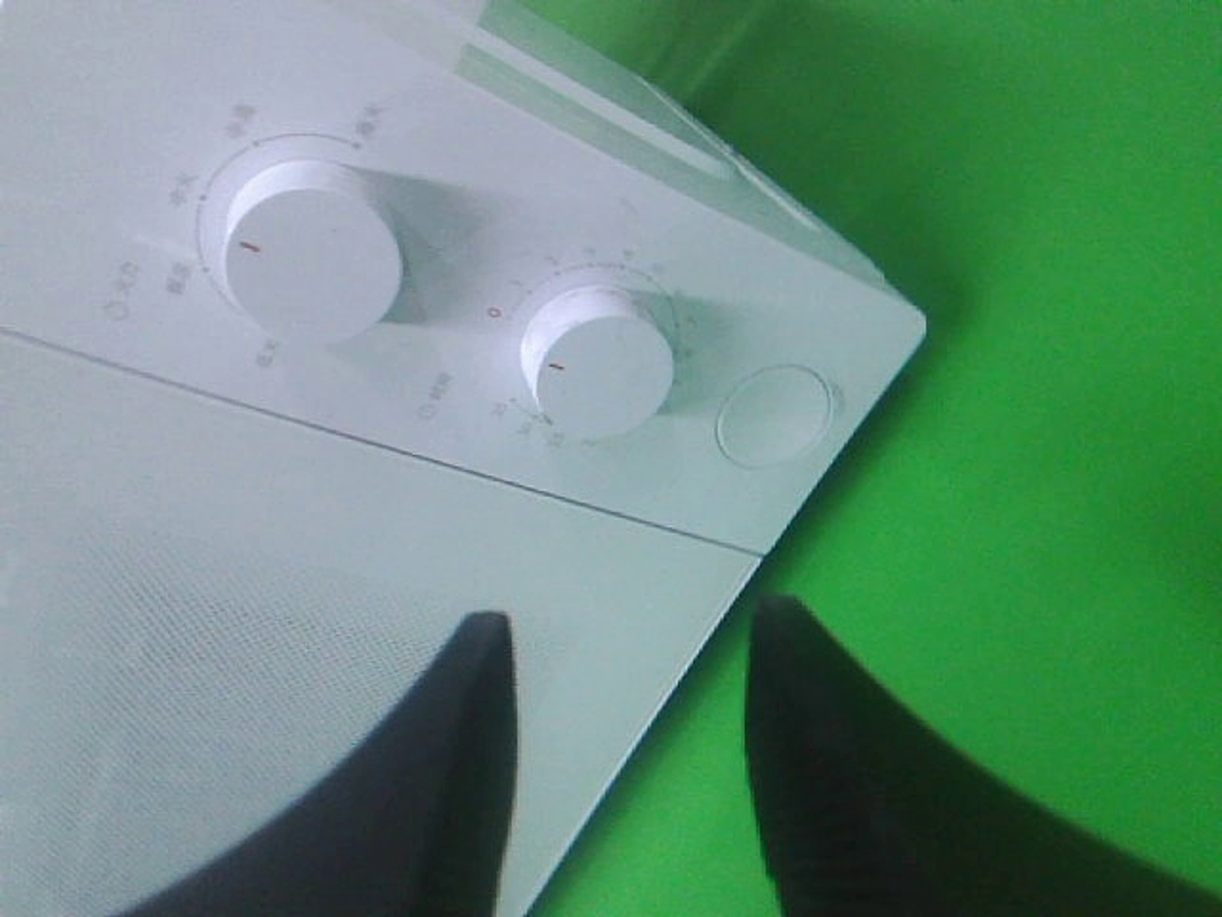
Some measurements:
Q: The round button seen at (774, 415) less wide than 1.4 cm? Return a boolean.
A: False
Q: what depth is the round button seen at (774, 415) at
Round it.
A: Around 27 cm.
